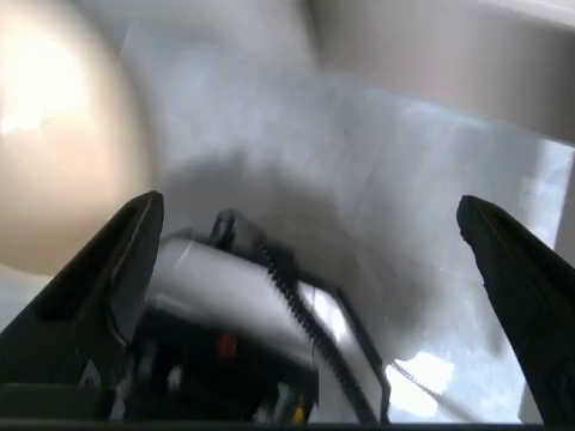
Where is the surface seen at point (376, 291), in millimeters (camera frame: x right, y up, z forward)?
(161, -137, 709)

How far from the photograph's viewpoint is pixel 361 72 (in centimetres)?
56.9

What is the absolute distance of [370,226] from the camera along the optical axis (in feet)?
2.312

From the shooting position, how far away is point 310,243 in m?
0.730

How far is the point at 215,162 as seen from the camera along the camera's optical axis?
76.0cm

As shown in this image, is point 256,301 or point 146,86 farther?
point 146,86

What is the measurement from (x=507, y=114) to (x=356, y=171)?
0.252 meters

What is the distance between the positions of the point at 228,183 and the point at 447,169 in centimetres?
39.7

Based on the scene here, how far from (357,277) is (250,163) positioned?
0.950 ft

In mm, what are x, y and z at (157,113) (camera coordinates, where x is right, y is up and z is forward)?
(-258, 204, 777)

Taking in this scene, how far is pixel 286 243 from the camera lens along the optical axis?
74.1 cm

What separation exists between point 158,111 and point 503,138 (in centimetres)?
63.1

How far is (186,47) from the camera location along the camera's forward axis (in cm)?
75.7

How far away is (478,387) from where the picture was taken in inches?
26.92

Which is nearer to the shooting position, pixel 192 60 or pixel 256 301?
pixel 256 301

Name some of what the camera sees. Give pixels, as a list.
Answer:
- bowl [11,132]

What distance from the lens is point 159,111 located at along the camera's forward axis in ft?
2.545
